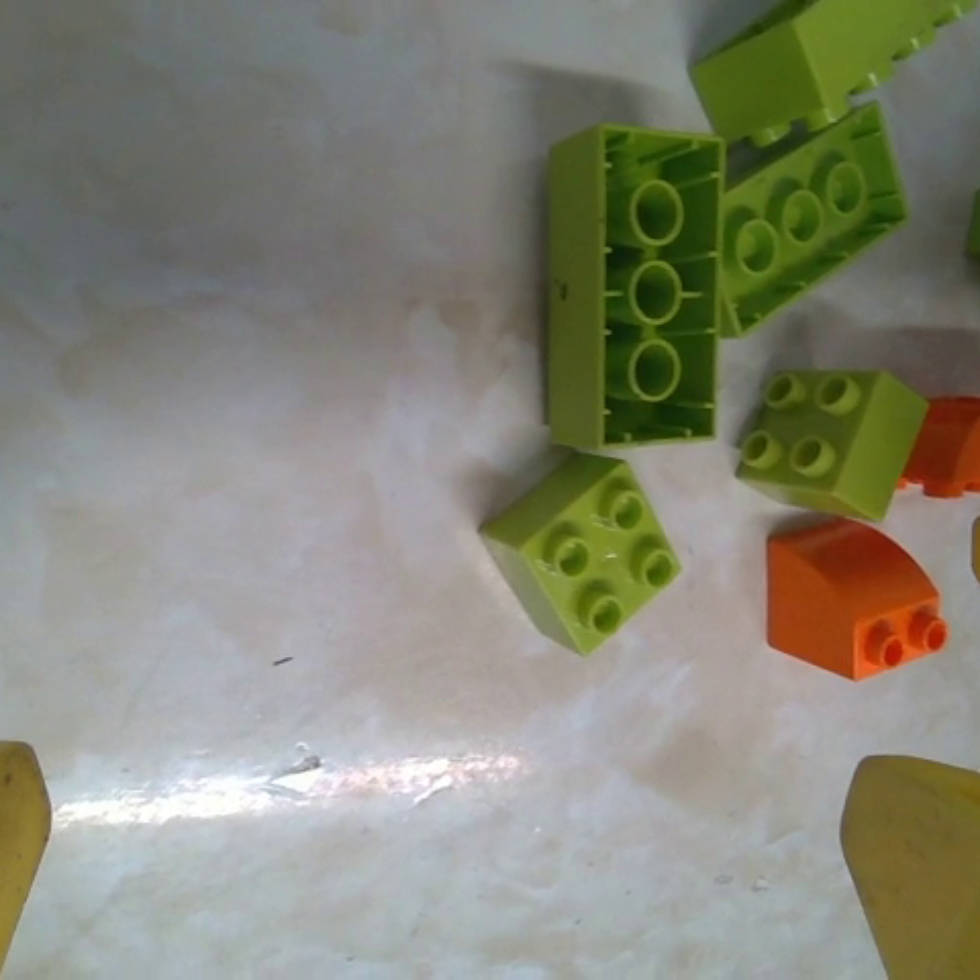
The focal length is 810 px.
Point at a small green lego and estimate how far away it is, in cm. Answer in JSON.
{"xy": [582, 552], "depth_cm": 16.9}
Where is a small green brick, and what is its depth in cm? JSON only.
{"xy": [827, 448], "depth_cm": 18.6}
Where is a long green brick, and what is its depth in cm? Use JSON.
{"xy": [791, 70], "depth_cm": 16.6}
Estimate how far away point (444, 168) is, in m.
0.166
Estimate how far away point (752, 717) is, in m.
0.228
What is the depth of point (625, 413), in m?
0.179
